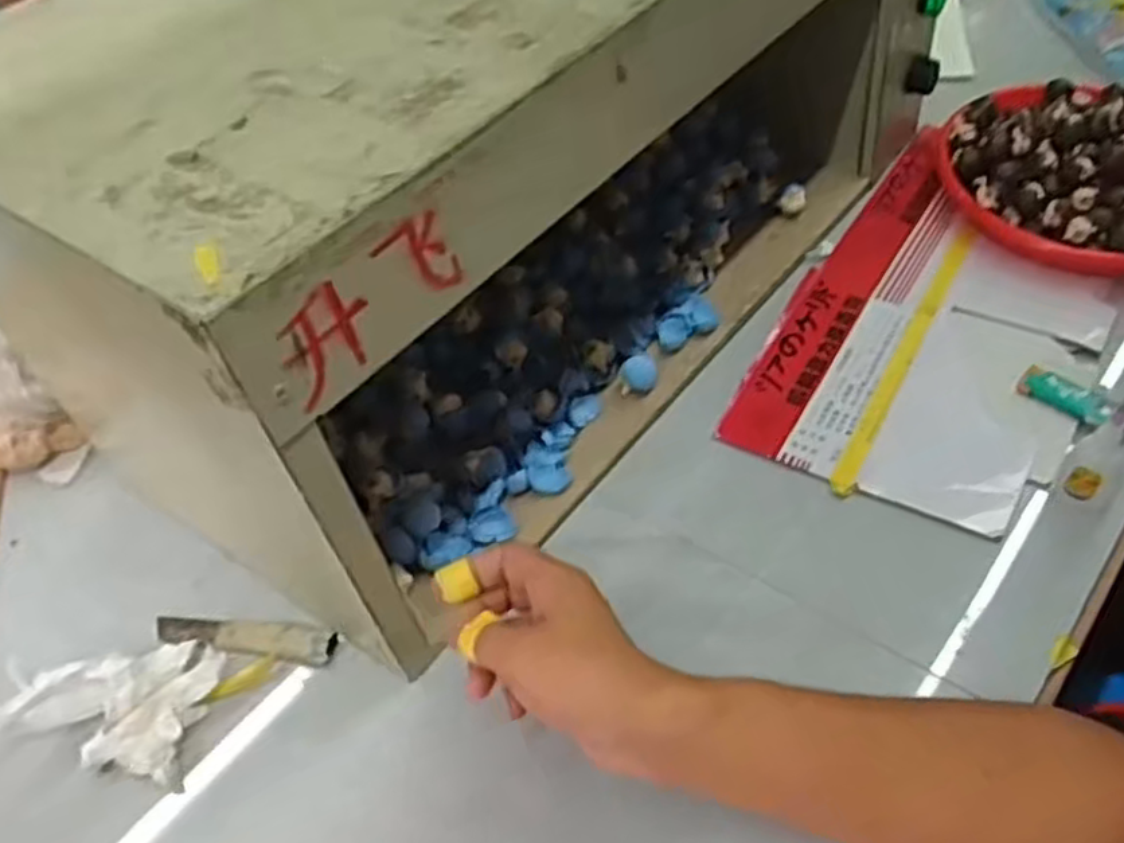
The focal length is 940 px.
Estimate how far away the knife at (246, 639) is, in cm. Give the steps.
Opposite edges: (156, 620), (335, 650)
True size across the view ≈ 11.2 cm
Apparent size = √((335 − 156)² + (650 − 620)²) = 181 px
Depth = focal length × true size / apparent size = 940 × 11.2 / 181 = 58.2 cm
